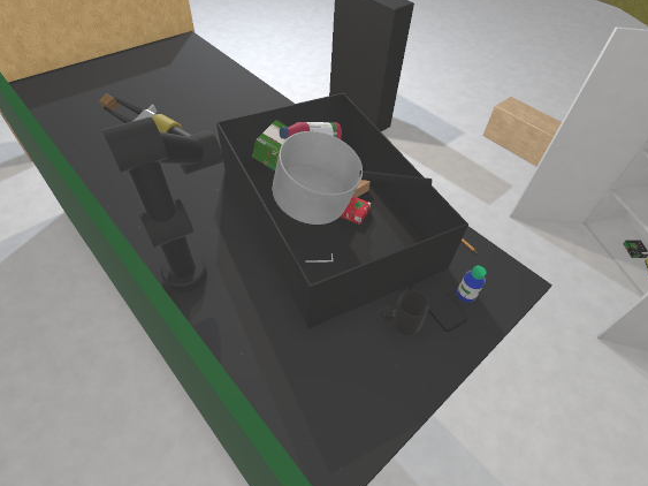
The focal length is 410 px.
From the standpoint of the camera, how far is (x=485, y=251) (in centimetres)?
110.4

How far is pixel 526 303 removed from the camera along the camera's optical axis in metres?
1.00

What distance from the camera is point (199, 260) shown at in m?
1.00

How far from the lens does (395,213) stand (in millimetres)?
1177

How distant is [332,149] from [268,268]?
0.34m

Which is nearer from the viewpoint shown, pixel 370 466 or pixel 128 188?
pixel 370 466

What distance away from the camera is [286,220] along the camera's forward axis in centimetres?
114.2

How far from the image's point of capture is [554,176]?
6.184ft

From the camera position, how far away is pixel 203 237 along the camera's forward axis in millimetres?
1093

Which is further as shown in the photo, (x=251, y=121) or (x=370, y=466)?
(x=251, y=121)

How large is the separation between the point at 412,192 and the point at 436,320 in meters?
0.34

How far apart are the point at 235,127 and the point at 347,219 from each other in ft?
1.35

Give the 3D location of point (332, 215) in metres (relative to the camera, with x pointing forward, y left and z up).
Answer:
(0.984, -0.020, 0.065)

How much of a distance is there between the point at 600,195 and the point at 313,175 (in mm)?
1607

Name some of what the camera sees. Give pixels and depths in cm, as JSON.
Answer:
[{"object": "pot", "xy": [322, 174], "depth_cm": 108.9}, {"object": "bottle", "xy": [472, 285], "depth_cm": 94.7}]

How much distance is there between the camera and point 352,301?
93.9 centimetres

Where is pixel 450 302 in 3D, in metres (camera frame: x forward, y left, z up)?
(0.987, -0.305, -0.142)
